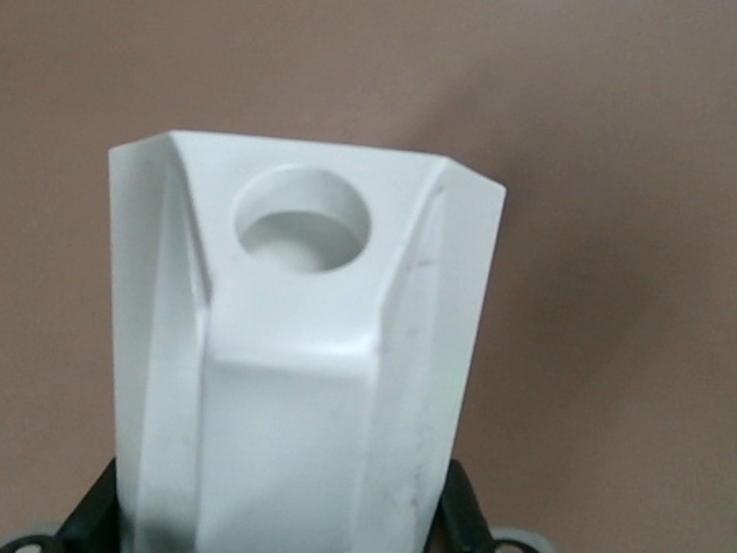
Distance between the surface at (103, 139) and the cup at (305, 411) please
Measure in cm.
50.2 cm.
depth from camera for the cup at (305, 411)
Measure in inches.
3.8 in.
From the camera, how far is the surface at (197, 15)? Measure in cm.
57.8 cm.
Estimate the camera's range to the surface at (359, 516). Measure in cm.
10.8 cm.
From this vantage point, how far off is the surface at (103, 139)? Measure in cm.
52.8 cm.
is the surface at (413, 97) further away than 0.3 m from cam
Yes.
